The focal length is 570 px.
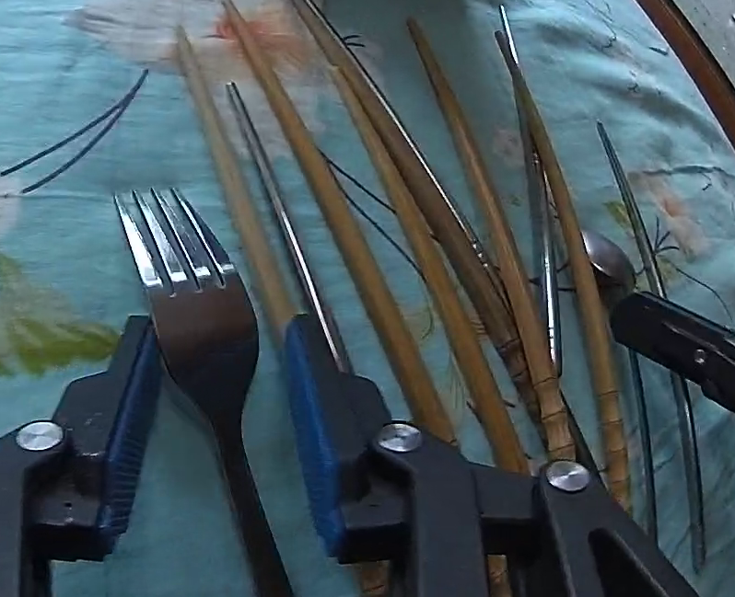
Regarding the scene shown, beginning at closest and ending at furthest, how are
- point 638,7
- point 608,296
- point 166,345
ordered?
point 166,345 < point 608,296 < point 638,7

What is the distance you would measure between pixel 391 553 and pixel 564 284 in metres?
0.150

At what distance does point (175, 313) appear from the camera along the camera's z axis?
0.386ft

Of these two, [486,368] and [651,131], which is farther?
[651,131]

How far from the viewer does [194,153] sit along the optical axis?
15.0 cm

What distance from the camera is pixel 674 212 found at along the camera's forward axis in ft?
0.939

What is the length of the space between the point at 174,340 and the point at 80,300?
1.01 inches

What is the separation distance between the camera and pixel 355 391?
0.348 ft

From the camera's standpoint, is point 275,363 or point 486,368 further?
point 486,368

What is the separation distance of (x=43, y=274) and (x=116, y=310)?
0.019 metres

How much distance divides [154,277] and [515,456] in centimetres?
11.4

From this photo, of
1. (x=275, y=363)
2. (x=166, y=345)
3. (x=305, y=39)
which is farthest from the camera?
(x=305, y=39)

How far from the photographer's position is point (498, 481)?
0.089 m

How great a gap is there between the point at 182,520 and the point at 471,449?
0.266 ft

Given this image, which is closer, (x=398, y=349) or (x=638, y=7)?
(x=398, y=349)

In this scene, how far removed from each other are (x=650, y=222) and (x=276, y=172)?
20.4 cm

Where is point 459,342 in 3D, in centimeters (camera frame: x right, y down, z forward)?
(2.7, 1.4, 16.8)

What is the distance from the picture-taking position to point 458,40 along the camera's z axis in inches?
9.69

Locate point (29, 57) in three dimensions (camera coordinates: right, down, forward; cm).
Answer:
(-9.7, -6.9, 13.3)

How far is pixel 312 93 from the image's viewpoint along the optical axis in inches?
7.19

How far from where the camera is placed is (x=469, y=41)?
25.1 centimetres

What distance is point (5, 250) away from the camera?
4.41 inches

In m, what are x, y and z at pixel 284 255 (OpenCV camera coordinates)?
(-0.022, -0.012, 0.152)
